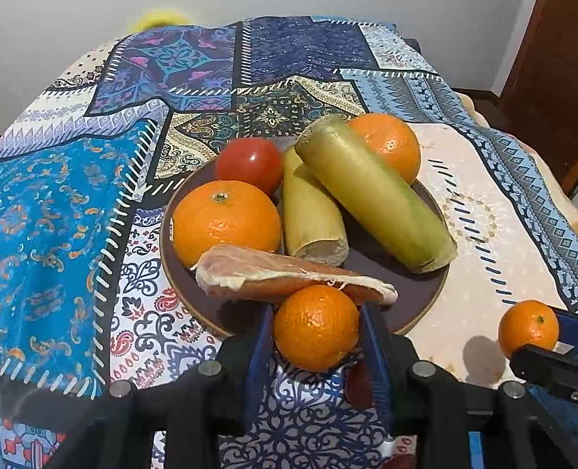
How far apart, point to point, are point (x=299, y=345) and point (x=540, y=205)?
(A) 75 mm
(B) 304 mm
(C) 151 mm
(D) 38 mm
(B) 304 mm

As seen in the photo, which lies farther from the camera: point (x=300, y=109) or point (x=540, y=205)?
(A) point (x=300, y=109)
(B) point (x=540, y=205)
(A) point (x=300, y=109)

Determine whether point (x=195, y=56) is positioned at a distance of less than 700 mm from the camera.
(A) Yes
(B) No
(A) Yes

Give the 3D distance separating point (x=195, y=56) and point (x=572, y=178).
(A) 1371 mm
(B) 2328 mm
(A) 1371 mm

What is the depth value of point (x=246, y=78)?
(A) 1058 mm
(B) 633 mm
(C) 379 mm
(C) 379 mm

